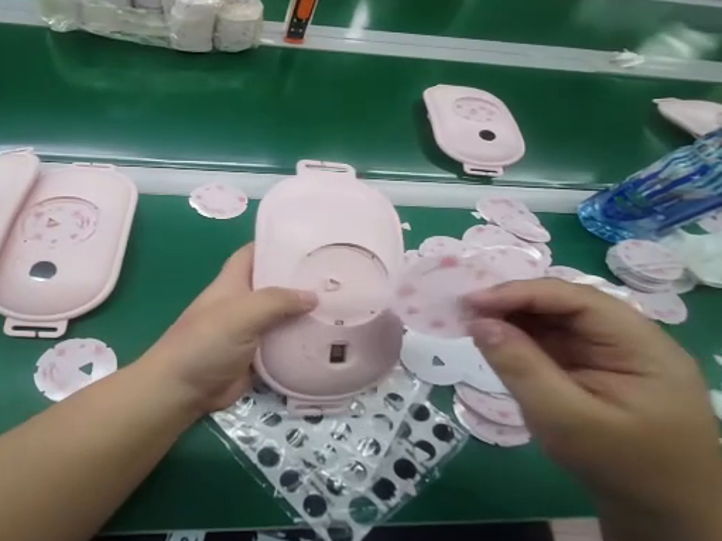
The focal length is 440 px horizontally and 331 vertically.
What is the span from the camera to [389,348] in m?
0.287

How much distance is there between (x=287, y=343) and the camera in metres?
0.250

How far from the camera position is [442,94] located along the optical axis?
21.00 inches

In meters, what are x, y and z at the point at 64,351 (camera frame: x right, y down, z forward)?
(-0.196, 0.075, 0.265)

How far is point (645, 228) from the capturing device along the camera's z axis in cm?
47.6

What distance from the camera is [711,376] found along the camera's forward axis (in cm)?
45.7

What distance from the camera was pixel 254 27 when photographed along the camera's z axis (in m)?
0.469

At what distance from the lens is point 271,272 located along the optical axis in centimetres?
24.6

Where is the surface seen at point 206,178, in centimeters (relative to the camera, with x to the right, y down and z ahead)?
(-13.9, -11.1, 37.6)

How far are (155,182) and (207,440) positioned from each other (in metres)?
0.267

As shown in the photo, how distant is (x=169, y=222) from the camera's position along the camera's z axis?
0.340 meters

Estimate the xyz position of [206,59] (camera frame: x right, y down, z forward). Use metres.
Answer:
(-0.196, -0.366, 0.511)

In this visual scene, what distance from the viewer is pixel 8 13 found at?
382 mm

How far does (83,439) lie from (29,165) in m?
0.254

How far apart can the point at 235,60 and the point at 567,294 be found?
0.540m
